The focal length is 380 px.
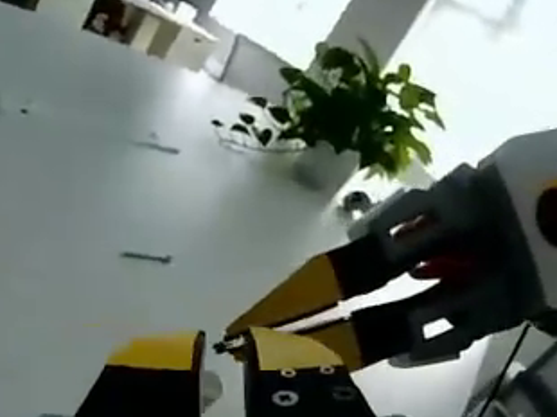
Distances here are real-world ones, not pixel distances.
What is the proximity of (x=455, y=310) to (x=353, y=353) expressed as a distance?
0.164 ft

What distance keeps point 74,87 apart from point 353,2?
2788 millimetres

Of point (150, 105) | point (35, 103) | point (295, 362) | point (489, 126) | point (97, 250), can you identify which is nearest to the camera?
point (295, 362)

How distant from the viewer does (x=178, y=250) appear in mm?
380

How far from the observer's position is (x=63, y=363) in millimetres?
200

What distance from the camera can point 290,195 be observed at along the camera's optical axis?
29.16 inches

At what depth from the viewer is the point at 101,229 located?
32.8cm

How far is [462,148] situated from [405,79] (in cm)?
180.0

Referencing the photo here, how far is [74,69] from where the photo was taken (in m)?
0.60

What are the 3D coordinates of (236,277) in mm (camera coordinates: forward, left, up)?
(405, 44, -75)

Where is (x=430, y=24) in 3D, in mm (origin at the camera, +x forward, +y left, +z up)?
(2478, -1199, 1325)

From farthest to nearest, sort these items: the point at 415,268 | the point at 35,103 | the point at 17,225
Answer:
the point at 35,103, the point at 17,225, the point at 415,268

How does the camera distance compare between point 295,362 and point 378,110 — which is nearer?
point 295,362

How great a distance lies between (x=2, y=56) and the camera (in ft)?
1.49

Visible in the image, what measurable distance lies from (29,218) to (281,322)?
25.0cm

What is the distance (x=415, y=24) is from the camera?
8.059ft

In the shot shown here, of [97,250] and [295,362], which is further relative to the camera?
[97,250]

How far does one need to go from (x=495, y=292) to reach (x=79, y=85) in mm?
636

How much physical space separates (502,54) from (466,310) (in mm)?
2734

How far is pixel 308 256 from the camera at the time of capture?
0.56m

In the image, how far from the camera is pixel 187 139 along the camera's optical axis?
654 mm

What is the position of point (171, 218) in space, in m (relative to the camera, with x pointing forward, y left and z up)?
(0.421, 0.120, -0.012)

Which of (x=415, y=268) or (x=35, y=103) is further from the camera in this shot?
(x=35, y=103)
